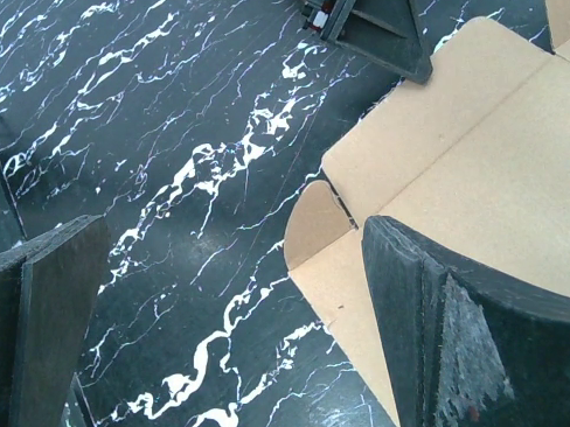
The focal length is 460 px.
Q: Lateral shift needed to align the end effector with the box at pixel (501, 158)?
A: right 173 mm
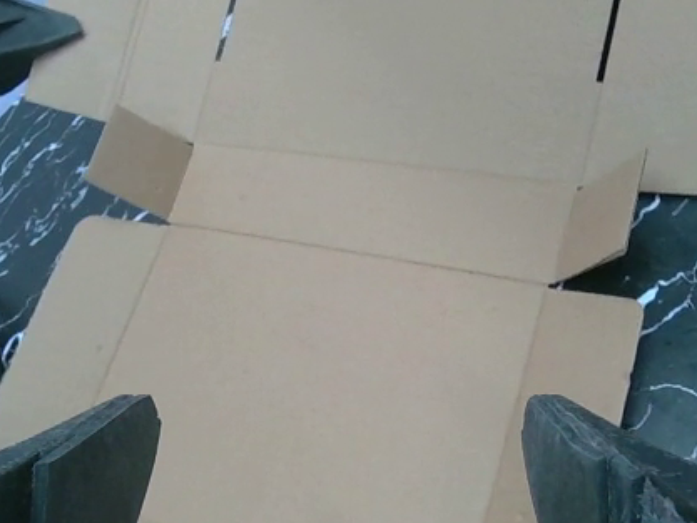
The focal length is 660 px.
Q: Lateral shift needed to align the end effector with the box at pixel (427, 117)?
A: right 46 mm
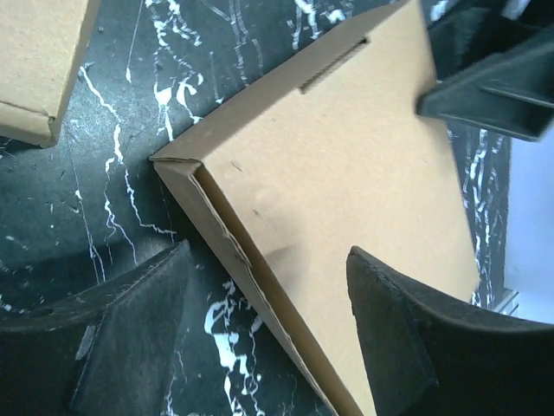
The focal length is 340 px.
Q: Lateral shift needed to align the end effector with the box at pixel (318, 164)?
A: right 25 mm
